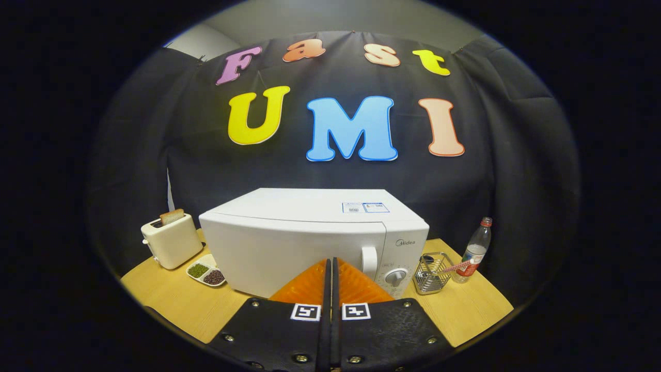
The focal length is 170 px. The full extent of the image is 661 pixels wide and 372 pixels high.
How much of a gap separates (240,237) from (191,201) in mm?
710

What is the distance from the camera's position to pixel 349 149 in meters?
0.59

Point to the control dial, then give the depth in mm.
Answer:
[395,277], 226 mm

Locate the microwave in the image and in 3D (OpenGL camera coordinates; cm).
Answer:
(310,238), at (-3.3, -6.9, -21.3)

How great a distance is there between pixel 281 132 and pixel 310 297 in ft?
2.16

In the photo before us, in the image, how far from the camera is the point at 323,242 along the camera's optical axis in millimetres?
214

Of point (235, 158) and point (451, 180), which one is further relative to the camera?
point (235, 158)

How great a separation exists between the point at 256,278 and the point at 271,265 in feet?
0.21

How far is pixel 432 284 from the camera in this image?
0.28 meters

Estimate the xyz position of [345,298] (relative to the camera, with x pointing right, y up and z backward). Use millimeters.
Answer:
(6, -73, -82)

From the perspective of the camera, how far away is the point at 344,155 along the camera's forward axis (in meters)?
0.60

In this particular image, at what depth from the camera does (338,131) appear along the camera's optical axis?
1.927 ft

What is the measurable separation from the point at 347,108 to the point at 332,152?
0.688ft

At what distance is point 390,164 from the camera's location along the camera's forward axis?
57.9 centimetres

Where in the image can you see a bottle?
(475, 251)

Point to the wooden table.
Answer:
(170,299)

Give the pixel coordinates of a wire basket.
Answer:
(431, 273)

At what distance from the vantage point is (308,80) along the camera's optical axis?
22.34 inches

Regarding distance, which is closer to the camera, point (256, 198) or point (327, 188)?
point (256, 198)

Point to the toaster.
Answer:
(170, 242)

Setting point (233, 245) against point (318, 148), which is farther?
point (318, 148)

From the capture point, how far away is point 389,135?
0.56 metres

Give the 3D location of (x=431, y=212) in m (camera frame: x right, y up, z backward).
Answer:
(0.357, -0.085, -0.555)
